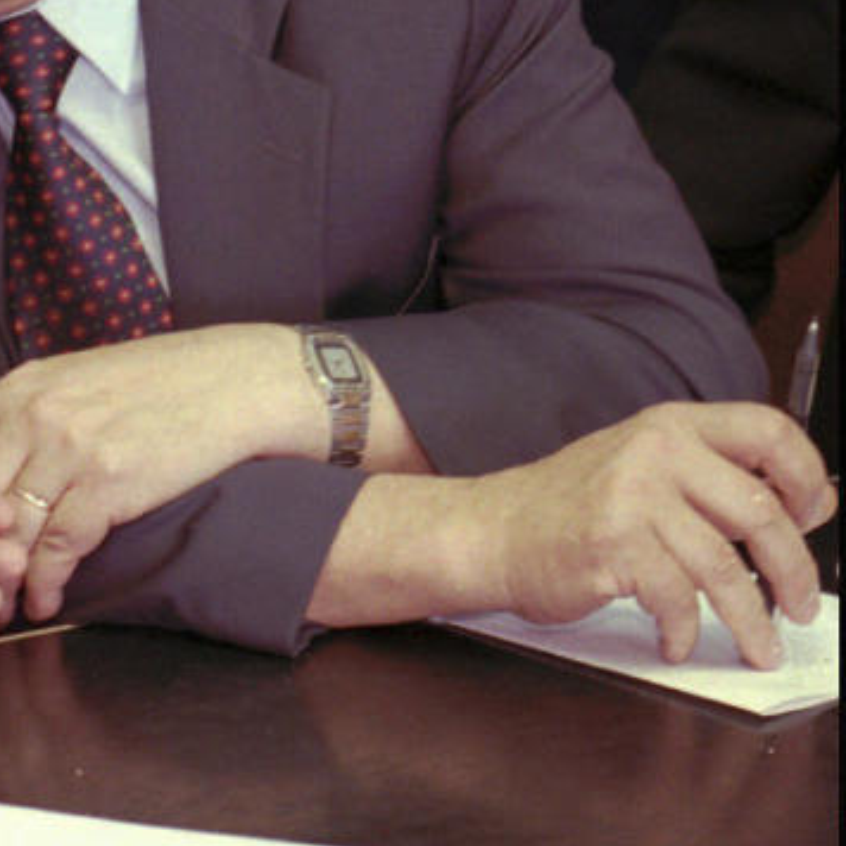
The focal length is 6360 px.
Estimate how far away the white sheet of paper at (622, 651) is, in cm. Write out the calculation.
Opposite edges: (451, 626), (840, 617)
True size ≈ 20.6 cm
Size in pixels = √((840 − 451)² + (626 − 617)²) = 389 px
Distance from the camera = focal length × true size ÷ size in pixels = 6360 × 20.6 ÷ 389 = 336.8 cm
